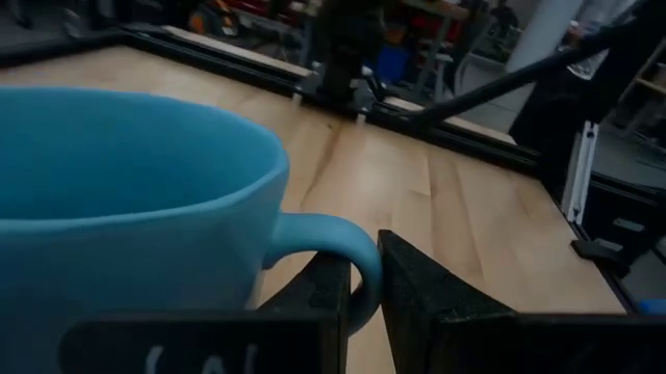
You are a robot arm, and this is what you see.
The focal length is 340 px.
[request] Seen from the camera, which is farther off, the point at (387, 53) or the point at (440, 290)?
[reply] Between the point at (387, 53) and the point at (440, 290), the more distant from the lens is the point at (387, 53).
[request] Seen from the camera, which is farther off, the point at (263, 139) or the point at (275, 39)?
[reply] Between the point at (263, 139) and the point at (275, 39), the more distant from the lens is the point at (275, 39).
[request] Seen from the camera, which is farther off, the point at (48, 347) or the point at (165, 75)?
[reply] Between the point at (48, 347) and the point at (165, 75), the more distant from the lens is the point at (165, 75).
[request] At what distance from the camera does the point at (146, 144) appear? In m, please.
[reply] Along the camera's viewing axis, the point at (146, 144) is 0.128 m out.
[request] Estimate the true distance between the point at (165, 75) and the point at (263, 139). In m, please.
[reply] Measured point to point, the point at (165, 75) and the point at (263, 139) are 0.472 m apart.
